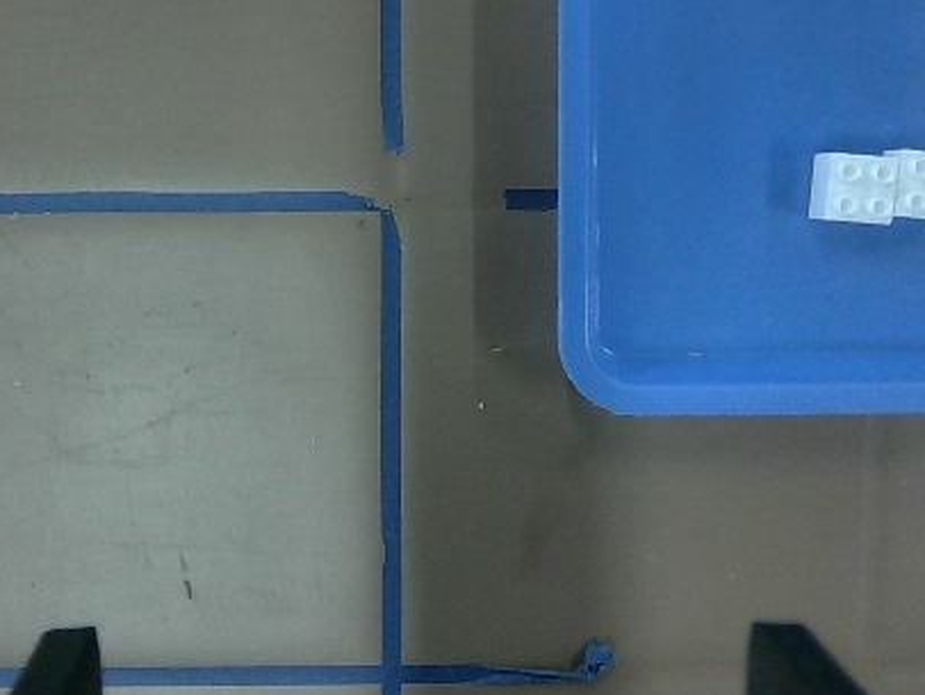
**Hey, is the white block at column 855, row 185 within 0.27 m of your fingertips right now? True or false?**
False

